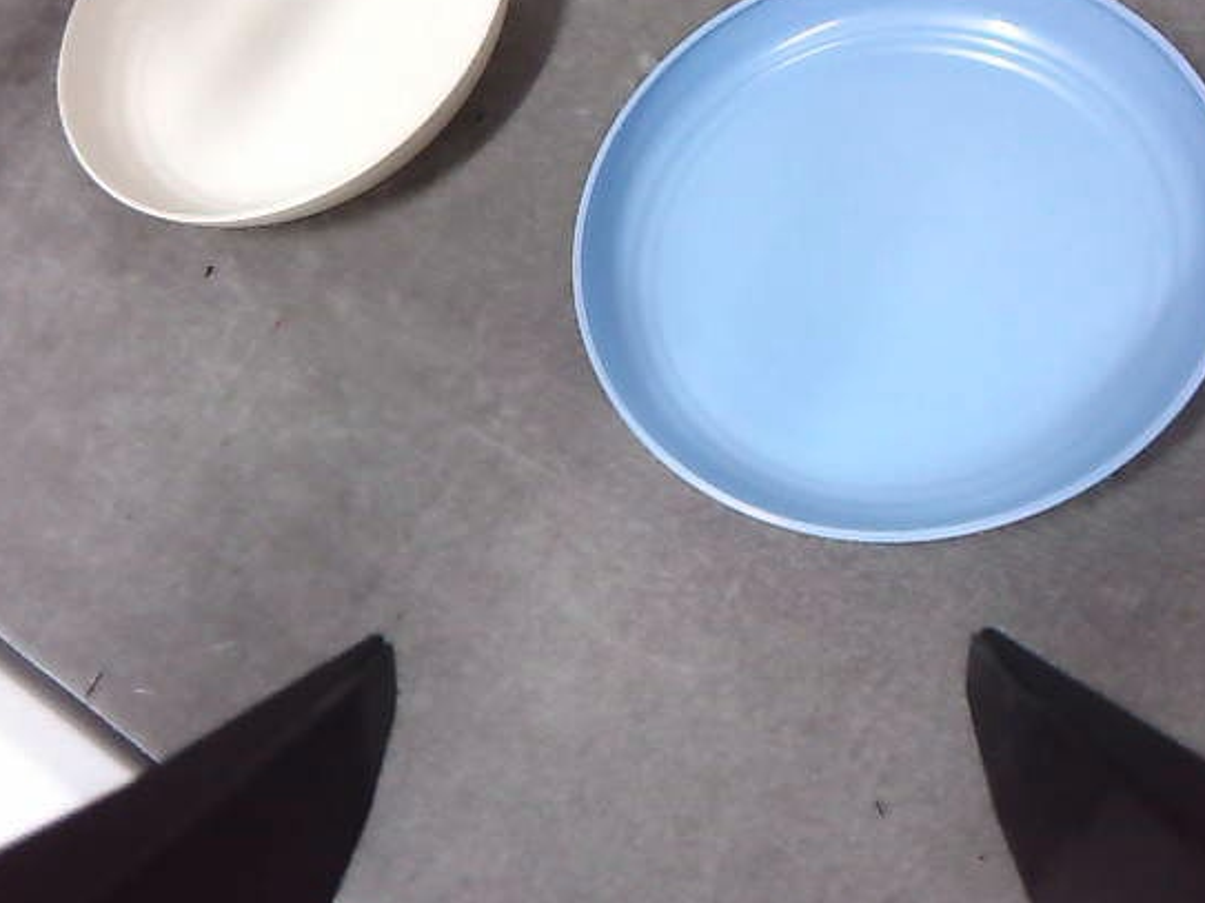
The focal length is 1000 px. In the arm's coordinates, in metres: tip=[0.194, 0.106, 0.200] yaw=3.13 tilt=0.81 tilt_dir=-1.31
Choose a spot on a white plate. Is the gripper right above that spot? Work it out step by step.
White plate: pixel (285, 41)
Spot straight below the gripper: (855, 772)
Error right in the image ~ -0.213 m
Error up in the image ~ 0.289 m
Image right, in the arm's axes = (cos(yaw), sin(yaw)) = (cos(3.13), sin(3.13)) = (-1.000, 0.012)
Image up, in the arm's axes = (-sin(yaw), cos(yaw)) = (-0.012, -1.000)
Move = error right * image right + error up * image up = -0.213 * (-1.000, 0.012) + 0.289 * (-0.012, -1.000) = (0.210, -0.292) m
Target = tip + move = (0.194, 0.106) + (0.210, -0.292) = (0.404, -0.186) m
Distance to move = sqrt(0.210**2 + (-0.292)**2) = 0.360 m
Lined up (within 0.02 m)? 0.360 >= 0.02, so no
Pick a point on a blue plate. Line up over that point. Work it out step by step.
Blue plate: pixel (906, 242)
Spot straight below the gripper: (855, 772)
Error right in the image ~ 0.028 m
Error up in the image ~ 0.161 m
Image right, in the arm's axes = (cos(yaw), sin(yaw)) = (cos(3.13), sin(3.13)) = (-1.000, 0.012)
Image up, in the arm's axes = (-sin(yaw), cos(yaw)) = (-0.012, -1.000)
Move = error right * image right + error up * image up = 0.028 * (-1.000, 0.012) + 0.161 * (-0.012, -1.000) = (-0.030, -0.161) m
Target = tip + move = (0.194, 0.106) + (-0.030, -0.161) = (0.164, -0.055) m
Distance to move = sqrt((-0.030)**2 + (-0.161)**2) = 0.164 m
Already lined up (within 0.02 m)? 0.164 >= 0.02, so no
